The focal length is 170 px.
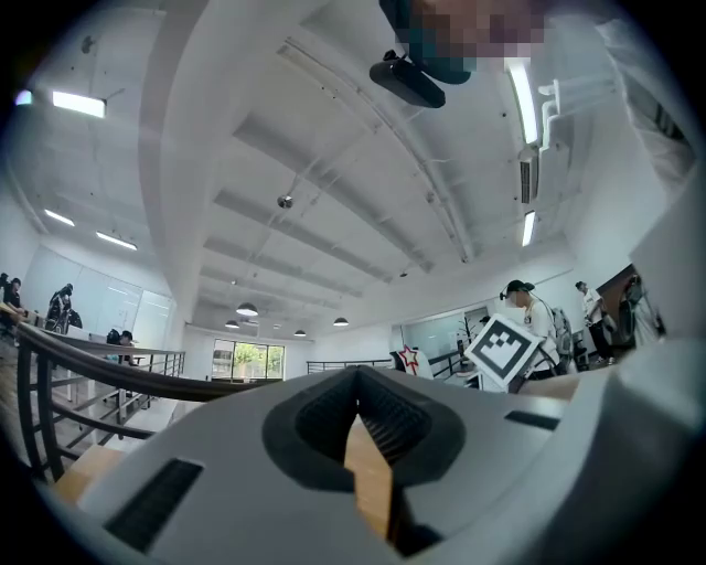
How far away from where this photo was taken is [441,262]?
4926mm

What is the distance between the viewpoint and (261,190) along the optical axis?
249.3 cm

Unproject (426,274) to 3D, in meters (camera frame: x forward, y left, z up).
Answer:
(5.061, -2.349, 0.261)

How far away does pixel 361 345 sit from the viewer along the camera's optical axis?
248.39 inches

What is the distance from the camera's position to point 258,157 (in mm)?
1918

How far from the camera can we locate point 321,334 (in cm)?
736.9

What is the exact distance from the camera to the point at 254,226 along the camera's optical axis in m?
3.225

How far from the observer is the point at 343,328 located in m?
6.832

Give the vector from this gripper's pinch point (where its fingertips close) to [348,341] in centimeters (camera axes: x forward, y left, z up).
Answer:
(655.1, 20.6, -240.0)

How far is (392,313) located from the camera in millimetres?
5770

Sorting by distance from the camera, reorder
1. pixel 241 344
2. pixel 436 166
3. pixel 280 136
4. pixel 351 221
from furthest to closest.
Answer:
pixel 241 344
pixel 351 221
pixel 436 166
pixel 280 136

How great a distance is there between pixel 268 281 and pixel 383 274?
12.926 feet

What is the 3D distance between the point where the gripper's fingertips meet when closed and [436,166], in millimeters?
2766

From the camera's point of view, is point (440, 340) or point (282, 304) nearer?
point (440, 340)

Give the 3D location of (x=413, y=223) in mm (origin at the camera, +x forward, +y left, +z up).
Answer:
(3357, -1297, 1271)

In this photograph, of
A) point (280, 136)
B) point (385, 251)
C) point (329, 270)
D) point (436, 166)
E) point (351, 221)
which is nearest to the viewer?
point (280, 136)

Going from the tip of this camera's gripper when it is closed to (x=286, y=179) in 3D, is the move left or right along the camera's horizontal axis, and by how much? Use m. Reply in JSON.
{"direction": "left", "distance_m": 1.089}

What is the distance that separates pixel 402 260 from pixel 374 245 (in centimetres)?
123.0

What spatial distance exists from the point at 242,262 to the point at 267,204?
2.221 metres

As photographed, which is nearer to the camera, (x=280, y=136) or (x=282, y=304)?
(x=280, y=136)

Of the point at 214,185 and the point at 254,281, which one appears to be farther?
the point at 254,281

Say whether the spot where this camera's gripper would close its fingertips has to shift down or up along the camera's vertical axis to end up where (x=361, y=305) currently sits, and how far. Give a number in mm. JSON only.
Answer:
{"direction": "down", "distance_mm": 857}

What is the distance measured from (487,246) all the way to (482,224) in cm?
116.7

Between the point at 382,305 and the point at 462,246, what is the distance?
340.6 centimetres

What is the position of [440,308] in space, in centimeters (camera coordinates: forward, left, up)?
(480.2, -273.4, -81.3)

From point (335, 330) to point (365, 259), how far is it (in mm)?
3699

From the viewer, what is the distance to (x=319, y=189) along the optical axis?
234.1cm
